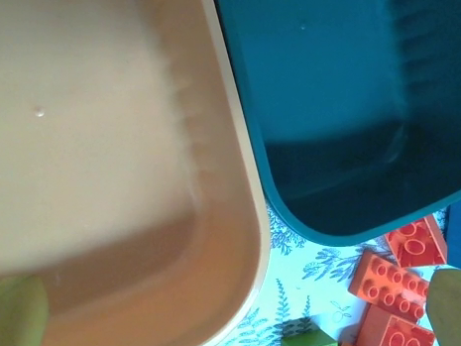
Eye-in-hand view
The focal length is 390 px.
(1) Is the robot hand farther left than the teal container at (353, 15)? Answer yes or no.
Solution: yes
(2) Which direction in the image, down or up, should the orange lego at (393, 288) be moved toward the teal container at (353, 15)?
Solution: up
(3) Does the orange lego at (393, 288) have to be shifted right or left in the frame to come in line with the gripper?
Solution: left
